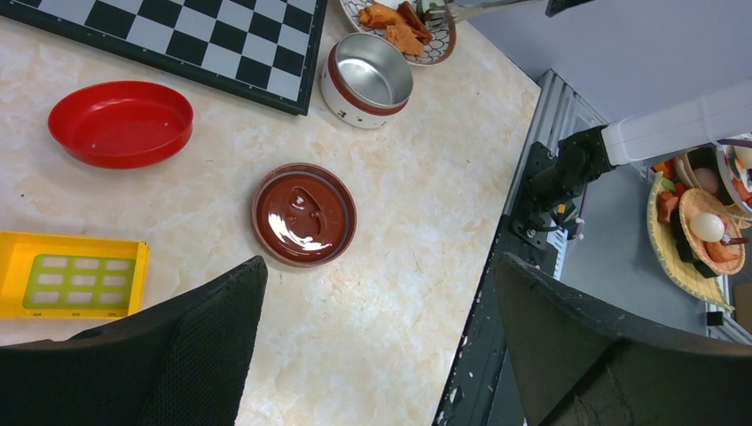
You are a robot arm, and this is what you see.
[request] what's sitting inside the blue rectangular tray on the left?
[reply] the rectangular tray on the left is yellow, not blue, and it has a green grid-like piece in it.
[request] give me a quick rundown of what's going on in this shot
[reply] a gripper's dark fingers hang over a pale marbled tabletop with a few dishes, a yellow tray and a black and white checkered board on it. there's a plate of food at the top, and another robot arm reaches in from the right. beyond the table edge there's a grey area with baskets of assorted items.
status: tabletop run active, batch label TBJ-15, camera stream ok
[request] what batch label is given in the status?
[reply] the batch label is TBJ-15.
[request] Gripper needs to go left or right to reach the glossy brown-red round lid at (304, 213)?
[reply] left
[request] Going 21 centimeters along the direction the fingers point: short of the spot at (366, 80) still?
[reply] yes
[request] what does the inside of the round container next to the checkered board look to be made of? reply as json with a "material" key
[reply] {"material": "metal"}
